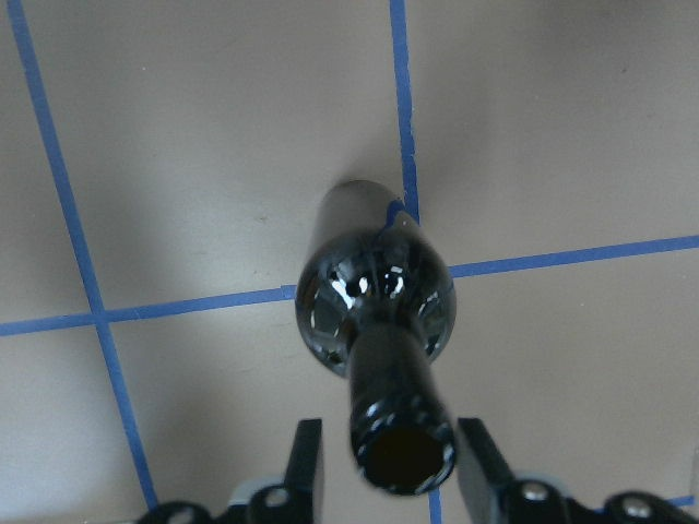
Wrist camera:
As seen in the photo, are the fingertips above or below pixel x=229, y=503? above
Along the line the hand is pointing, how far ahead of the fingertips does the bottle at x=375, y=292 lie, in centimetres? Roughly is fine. 4
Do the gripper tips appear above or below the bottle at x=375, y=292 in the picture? below
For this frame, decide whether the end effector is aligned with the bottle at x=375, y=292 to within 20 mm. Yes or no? no
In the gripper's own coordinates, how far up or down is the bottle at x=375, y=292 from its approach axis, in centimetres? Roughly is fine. up 4
